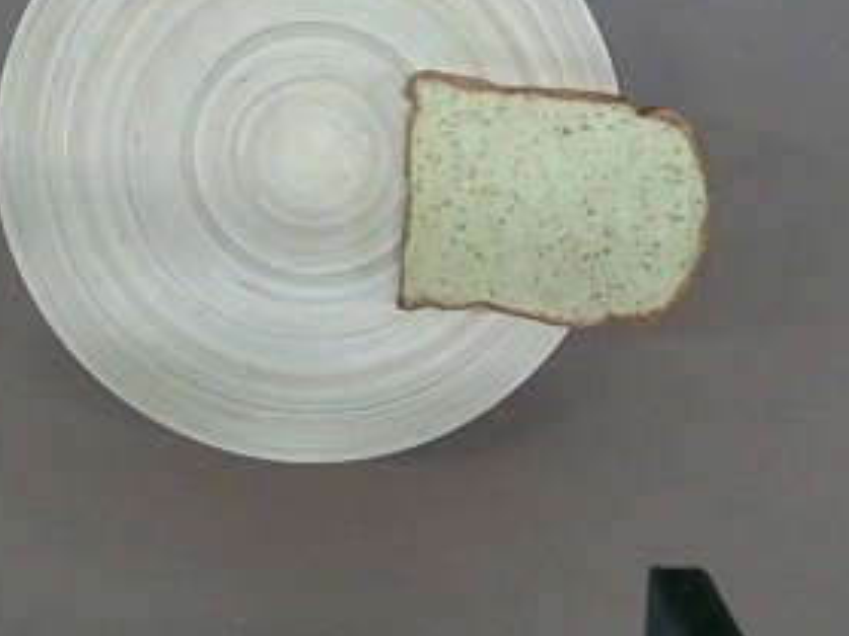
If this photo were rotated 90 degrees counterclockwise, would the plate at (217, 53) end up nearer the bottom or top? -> bottom
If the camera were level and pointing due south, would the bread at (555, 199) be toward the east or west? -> west
